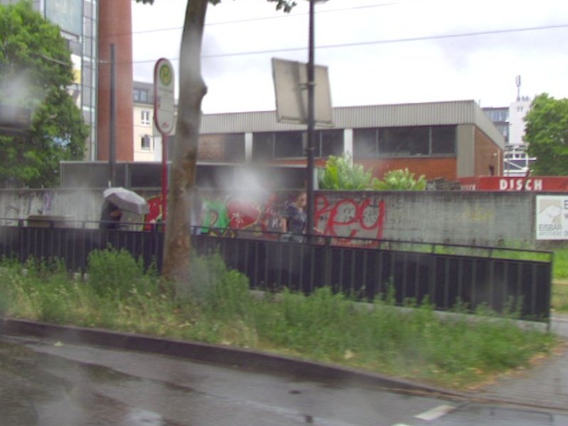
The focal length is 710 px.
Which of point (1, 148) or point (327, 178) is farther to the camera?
point (1, 148)

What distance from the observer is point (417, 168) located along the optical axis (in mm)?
26072

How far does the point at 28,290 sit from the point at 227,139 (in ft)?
62.7

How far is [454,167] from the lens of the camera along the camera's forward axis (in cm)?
2562

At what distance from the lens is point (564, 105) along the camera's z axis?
161 feet

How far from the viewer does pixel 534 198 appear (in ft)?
68.7

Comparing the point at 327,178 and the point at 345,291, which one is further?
the point at 327,178

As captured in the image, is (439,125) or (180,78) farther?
(439,125)

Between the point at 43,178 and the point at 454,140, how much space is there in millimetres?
22692

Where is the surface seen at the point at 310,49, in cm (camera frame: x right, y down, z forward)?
(35, -223, 1003)

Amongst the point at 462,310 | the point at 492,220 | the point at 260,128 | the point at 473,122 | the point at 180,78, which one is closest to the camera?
the point at 462,310

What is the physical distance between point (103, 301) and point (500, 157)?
31186mm

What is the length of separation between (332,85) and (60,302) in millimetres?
4949

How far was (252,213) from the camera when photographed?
21474mm

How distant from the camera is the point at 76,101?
144 ft

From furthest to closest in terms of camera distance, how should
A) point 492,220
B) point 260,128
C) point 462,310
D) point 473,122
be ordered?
point 260,128, point 473,122, point 492,220, point 462,310

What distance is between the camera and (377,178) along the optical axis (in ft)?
72.3

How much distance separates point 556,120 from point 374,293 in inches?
1837

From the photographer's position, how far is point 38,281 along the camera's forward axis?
9.83 metres

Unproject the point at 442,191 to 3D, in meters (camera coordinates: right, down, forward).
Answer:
(4.46, -0.61, 20.98)

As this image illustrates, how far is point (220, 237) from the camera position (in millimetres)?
10655

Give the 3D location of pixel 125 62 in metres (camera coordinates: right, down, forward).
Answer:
(-11.34, -10.49, 49.87)

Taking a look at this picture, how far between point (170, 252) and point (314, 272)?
2198 mm
